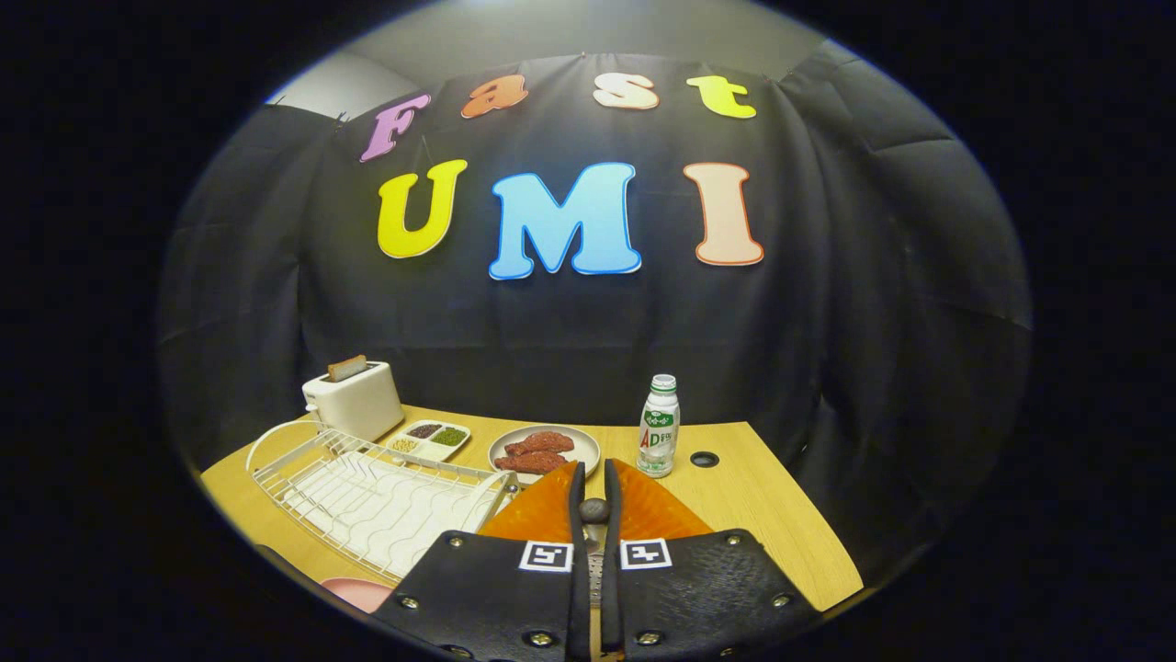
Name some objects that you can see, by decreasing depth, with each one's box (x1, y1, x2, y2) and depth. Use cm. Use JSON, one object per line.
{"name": "colorful letter cutout", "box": [378, 159, 468, 258], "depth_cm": 62.2}
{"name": "colorful letter cutout", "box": [489, 163, 641, 280], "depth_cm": 57.4}
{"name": "colorful letter cutout", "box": [684, 163, 763, 266], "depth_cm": 56.3}
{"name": "round white plate", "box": [488, 425, 601, 485], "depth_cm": 50.4}
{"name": "white divided food tray", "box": [386, 419, 471, 462], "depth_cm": 46.6}
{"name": "white toaster", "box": [302, 361, 404, 442], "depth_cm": 46.0}
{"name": "white bottle", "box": [637, 374, 680, 478], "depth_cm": 39.7}

